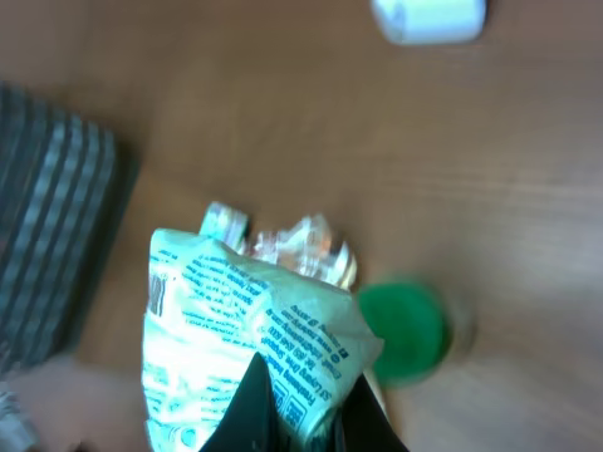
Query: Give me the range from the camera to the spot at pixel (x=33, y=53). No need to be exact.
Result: About 93 centimeters.
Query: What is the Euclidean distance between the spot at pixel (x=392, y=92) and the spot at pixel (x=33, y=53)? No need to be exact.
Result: About 92 centimeters.
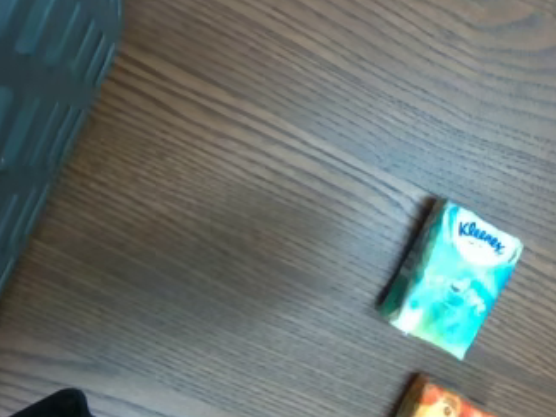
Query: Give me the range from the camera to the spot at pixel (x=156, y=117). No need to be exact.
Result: About 31 centimeters.
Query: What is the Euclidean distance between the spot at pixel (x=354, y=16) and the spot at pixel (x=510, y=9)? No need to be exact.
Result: About 9 centimeters.
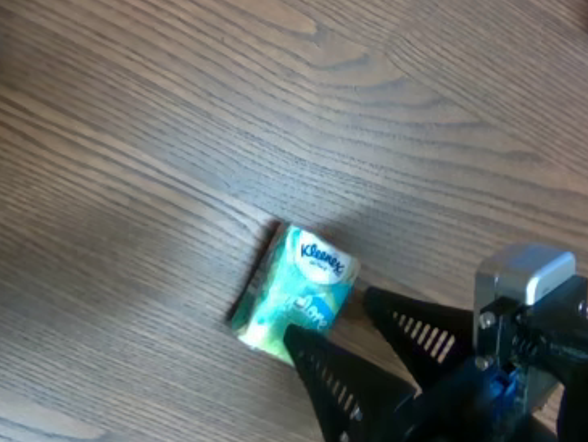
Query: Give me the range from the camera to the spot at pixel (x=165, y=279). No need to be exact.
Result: About 31 centimeters.
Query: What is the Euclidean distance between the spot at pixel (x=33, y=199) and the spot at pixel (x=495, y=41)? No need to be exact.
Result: About 32 centimeters.
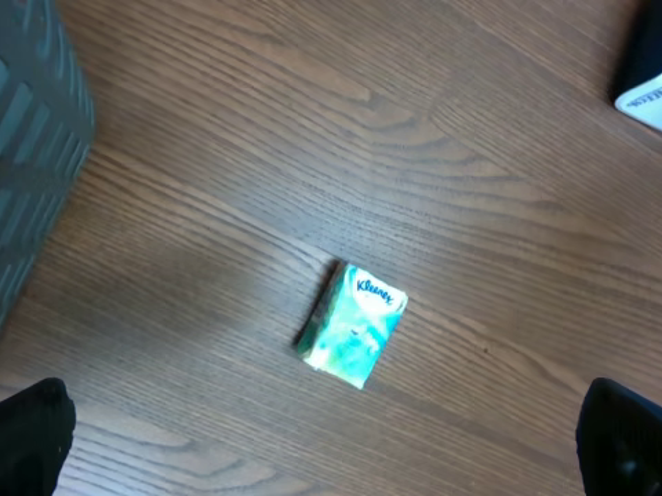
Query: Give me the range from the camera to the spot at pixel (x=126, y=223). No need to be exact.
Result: About 29 centimeters.
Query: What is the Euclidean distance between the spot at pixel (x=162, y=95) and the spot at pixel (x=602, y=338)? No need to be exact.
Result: About 40 centimeters.
